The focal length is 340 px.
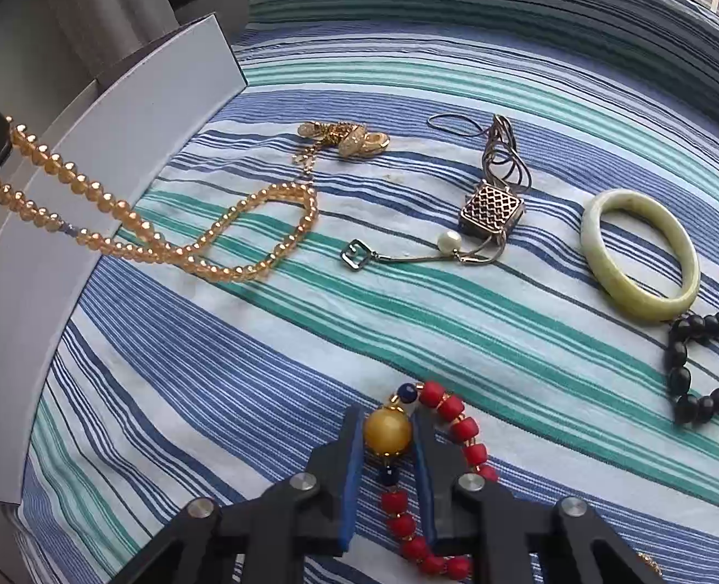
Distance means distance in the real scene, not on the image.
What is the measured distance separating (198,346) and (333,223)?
92mm

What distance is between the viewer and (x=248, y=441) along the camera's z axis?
0.126 m

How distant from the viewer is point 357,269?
0.501 feet

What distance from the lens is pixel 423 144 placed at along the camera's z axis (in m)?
0.184

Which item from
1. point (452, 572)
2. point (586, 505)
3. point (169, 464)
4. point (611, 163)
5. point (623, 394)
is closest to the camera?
point (586, 505)

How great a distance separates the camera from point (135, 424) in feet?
0.461

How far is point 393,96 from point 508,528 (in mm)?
254

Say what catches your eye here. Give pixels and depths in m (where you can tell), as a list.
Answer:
- silver pendant necklace (492, 211)
- red bead bracelet (395, 501)
- pale green bangle (639, 254)
- striped cloth (259, 234): 0.176 m
- black bead bracelet (711, 376)

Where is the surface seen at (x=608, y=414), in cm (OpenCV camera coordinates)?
(10.0, 4.8, 10.2)

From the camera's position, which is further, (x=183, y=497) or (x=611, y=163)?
(x=611, y=163)

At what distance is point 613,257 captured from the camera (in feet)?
0.424

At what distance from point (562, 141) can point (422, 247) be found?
0.410ft

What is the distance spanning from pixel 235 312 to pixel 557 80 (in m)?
0.293

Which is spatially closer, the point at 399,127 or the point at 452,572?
the point at 452,572

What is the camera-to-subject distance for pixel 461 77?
0.713 feet

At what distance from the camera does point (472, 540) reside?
0.189ft

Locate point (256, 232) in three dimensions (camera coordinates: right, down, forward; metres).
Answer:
(-0.057, -0.033, 0.177)

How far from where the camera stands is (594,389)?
0.108 m
